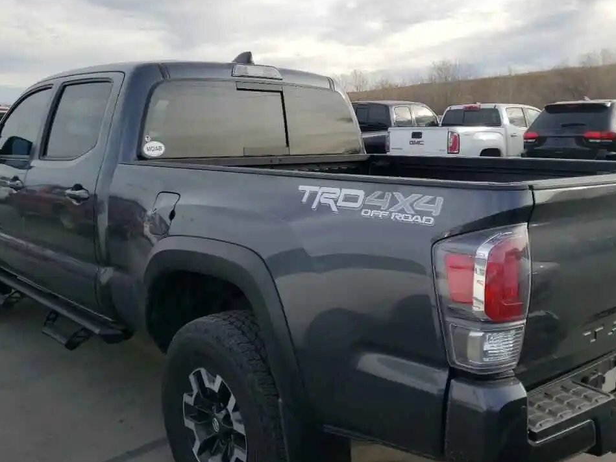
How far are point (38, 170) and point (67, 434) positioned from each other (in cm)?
157

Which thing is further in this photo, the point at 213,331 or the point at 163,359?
the point at 163,359

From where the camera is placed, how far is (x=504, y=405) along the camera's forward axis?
1906 millimetres

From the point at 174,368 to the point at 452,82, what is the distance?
5680cm

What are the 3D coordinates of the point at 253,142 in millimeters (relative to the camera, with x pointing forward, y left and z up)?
(3957, 314, 512)

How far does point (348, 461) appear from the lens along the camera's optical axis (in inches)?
99.4

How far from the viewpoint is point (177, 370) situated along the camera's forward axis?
9.58 feet

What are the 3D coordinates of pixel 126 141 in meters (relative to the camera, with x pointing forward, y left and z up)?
(3.48, 0.92, 0.45)

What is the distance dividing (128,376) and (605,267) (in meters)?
3.25

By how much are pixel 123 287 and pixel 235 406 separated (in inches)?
41.9

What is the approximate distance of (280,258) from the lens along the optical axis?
8.04 feet

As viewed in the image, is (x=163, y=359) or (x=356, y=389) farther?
(x=163, y=359)

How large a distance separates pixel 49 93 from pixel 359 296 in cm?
307

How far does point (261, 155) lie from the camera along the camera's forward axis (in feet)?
13.0

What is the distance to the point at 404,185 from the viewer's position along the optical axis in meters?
2.14

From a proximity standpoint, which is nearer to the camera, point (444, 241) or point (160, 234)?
point (444, 241)

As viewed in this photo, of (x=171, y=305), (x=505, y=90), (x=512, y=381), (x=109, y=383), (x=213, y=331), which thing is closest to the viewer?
(x=512, y=381)

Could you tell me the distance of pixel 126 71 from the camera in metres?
3.61

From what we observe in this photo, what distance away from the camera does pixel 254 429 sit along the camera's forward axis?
252 cm

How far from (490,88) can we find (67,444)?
183ft

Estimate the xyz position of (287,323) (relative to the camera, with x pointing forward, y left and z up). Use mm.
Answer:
(2419, 71, -328)

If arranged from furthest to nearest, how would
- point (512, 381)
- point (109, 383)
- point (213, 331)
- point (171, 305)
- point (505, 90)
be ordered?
point (505, 90)
point (109, 383)
point (171, 305)
point (213, 331)
point (512, 381)

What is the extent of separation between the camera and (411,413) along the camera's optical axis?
6.78ft
